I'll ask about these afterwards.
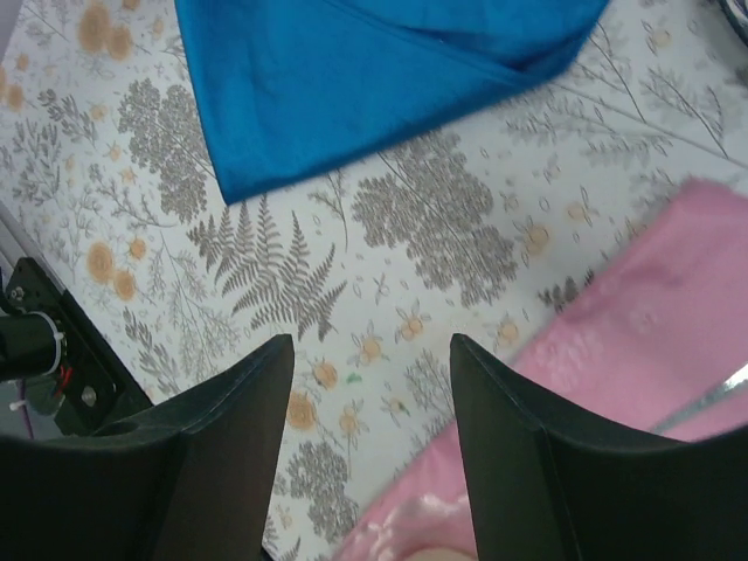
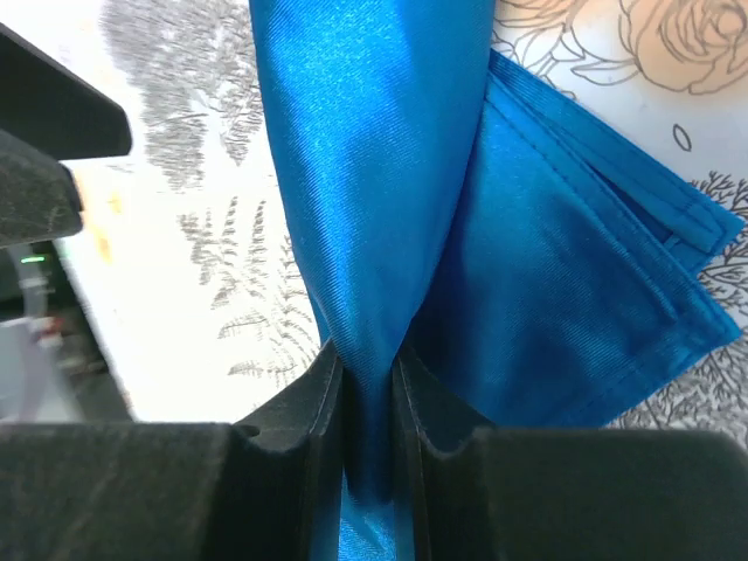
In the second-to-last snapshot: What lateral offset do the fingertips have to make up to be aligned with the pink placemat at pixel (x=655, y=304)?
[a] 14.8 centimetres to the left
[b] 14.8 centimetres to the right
[b]
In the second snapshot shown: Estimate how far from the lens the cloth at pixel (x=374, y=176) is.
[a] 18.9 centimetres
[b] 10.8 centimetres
[b]
